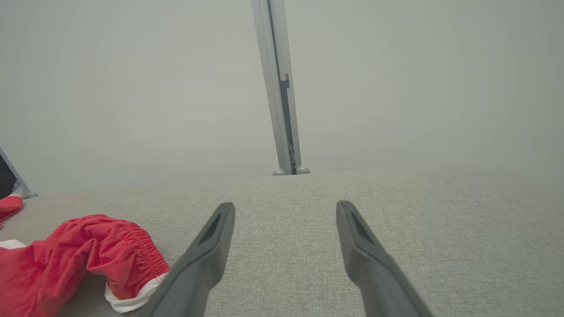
how far the spot at pixel [216, 231] from the spot at pixel [294, 32]
Report lengths in cm. Digits only.
Answer: 64.4
Which is the more faraway one, the spot at pixel [498, 16] or the spot at pixel [483, 261]?
Answer: spot at pixel [498, 16]
Is the spot at pixel [175, 74] less than 50 cm from the camera? (Y/N)
Answer: N
Tell me the distance from the viewpoint to the spot at pixel [294, 32]. Report lengths in cm. Digits only.
Answer: 63.8
Tell me the distance between the camera and the spot at pixel [287, 225]. Report lengths in cm. Digits only.
Answer: 31.0
For the spot at pixel [152, 3] and the spot at pixel [216, 231], whose distance to the camera is larger?
Answer: spot at pixel [152, 3]
Find the distance between the spot at pixel [498, 16] and the spot at pixel [483, 261]. Report lengths in cm. Digits only.
Answer: 59.9
